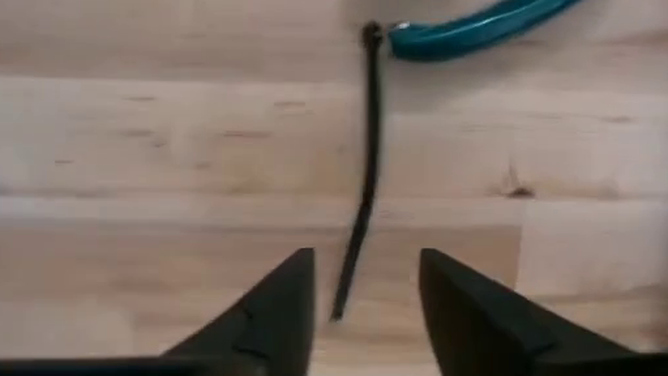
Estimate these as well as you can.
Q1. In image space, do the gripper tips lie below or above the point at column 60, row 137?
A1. Below.

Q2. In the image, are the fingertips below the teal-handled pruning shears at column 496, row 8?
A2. Yes.

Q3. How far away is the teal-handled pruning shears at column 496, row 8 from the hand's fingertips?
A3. 12.1 cm.

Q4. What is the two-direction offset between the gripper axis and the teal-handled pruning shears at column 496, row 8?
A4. Right: 5.4 cm; up: 6.5 cm.

